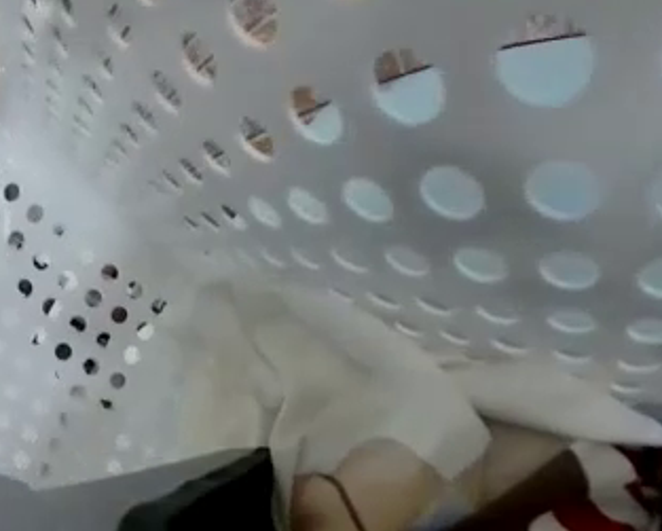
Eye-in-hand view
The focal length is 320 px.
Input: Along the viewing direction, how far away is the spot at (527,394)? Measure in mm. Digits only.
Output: 79
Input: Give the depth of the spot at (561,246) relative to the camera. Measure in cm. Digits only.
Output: 4
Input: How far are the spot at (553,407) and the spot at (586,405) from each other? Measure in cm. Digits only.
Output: 1
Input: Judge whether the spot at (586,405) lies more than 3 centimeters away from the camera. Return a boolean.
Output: True
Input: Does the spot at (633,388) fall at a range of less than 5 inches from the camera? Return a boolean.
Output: True
